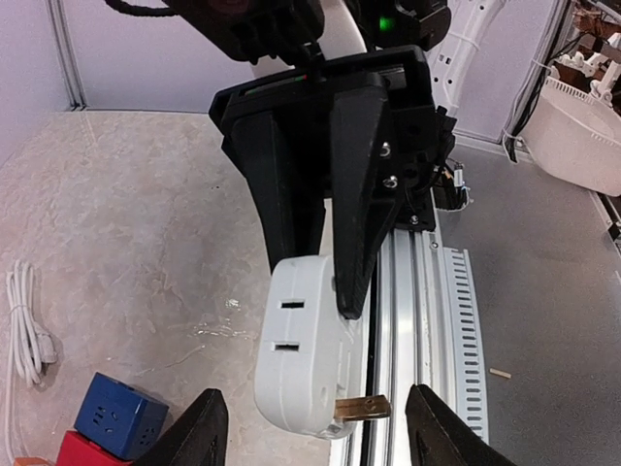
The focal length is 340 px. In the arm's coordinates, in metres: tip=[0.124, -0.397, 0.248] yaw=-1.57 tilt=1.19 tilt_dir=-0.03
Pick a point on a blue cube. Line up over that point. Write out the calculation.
Blue cube: pixel (119, 417)
Going straight down, the gripper lands at: (315, 403)
Offset right in the picture ≈ -0.146 m
Offset up in the picture ≈ 0.013 m (measured parallel to the ground, though from here the point appears below the landing spot)
Picture right, in the arm's axes = (cos(yaw), sin(yaw)) = (cos(-1.57), sin(-1.57)) = (0.001, -1.000)
Picture up, in the arm's axes = (-sin(yaw), cos(yaw)) = (1.000, 0.001)
Move = offset right · picture right + offset up · picture up = -0.146 · (0.001, -1.000) + 0.013 · (1.000, 0.001) = (0.013, 0.146) m
Goal = tip + move = (0.124, -0.397) + (0.013, 0.146) = (0.137, -0.251) m
Distance to move = √(0.013² + 0.146²) = 0.147 m
Lined up already (within 0.02 m)? 0.147 ≥ 0.02, so no
